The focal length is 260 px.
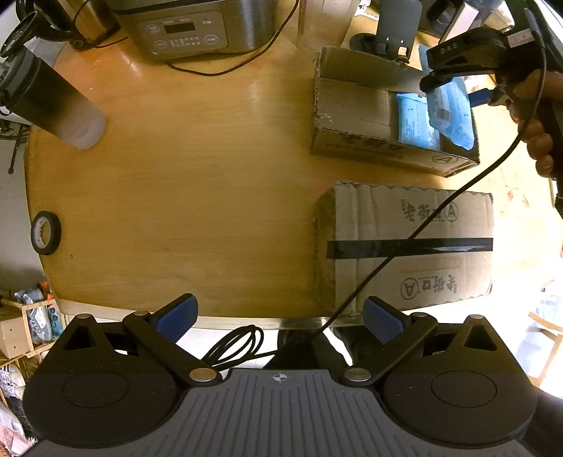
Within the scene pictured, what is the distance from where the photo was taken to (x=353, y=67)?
0.292 metres

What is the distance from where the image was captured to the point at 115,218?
12.39 inches

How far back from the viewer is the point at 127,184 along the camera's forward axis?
0.316m

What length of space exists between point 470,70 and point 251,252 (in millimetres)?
314

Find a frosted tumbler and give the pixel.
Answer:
(56, 105)

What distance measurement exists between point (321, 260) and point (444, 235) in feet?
0.470

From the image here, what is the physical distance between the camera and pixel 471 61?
136mm

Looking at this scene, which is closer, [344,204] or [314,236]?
[344,204]

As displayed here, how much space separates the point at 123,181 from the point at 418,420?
15.37 inches

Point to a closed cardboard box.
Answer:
(408, 246)

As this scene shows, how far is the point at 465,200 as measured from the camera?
9.71 inches

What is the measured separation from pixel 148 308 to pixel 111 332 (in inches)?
10.62

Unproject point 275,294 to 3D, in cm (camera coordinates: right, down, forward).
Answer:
(-0.5, 7.1, 32.1)

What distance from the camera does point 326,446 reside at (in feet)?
0.124

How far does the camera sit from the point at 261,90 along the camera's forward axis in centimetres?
32.7

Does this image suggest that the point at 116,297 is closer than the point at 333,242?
No

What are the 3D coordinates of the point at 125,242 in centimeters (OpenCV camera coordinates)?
(-21.1, 0.7, 31.4)

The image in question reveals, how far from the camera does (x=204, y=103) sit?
324 mm
